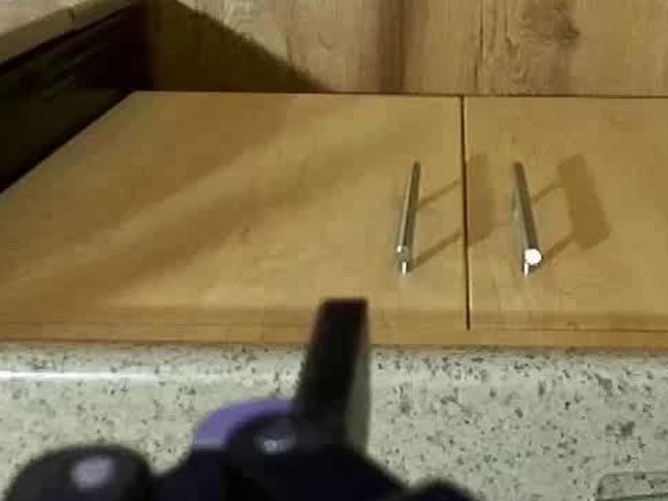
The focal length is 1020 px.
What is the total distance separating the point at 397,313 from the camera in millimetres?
669

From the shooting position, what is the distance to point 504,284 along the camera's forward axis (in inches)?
27.91

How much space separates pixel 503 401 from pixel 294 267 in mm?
246

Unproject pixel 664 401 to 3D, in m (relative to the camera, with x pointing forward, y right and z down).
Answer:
(0.539, 0.179, 0.082)

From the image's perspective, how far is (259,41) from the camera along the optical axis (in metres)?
1.36

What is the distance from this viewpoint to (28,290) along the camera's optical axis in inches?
28.43

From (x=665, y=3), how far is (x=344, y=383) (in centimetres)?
127.3

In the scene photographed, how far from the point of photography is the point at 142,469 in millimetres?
113

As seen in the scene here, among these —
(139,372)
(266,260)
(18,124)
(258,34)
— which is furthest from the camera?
(258,34)

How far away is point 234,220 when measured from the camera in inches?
33.50

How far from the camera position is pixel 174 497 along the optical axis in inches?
4.61

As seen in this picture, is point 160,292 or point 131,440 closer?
point 131,440

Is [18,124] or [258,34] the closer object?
[18,124]

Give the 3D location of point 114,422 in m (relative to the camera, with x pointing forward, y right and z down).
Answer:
(0.577, -0.118, 0.093)

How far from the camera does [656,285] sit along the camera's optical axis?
702 mm

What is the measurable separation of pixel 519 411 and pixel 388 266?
0.22 m

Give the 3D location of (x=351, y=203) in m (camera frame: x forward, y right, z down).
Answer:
(0.885, 0.016, -0.040)

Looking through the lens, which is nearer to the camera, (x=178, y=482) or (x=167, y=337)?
(x=178, y=482)

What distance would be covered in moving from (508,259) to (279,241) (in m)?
0.18

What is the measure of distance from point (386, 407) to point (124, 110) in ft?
2.46

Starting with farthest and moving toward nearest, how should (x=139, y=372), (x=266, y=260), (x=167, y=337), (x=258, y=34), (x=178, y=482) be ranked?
(x=258, y=34)
(x=266, y=260)
(x=167, y=337)
(x=139, y=372)
(x=178, y=482)

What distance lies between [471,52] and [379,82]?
0.13m

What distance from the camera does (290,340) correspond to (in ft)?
2.10
